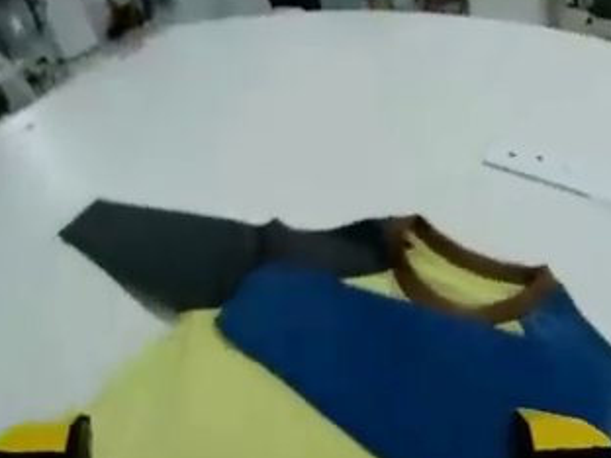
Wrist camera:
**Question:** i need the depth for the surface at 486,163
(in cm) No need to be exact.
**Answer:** about 43 cm

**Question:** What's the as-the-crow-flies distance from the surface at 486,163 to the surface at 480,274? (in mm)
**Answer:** about 173 mm

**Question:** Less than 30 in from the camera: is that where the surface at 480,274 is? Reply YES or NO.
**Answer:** YES

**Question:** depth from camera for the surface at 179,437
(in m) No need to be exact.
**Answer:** about 0.26 m

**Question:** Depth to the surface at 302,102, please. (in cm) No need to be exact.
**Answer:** about 65 cm

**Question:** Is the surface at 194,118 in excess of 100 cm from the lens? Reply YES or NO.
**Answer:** NO

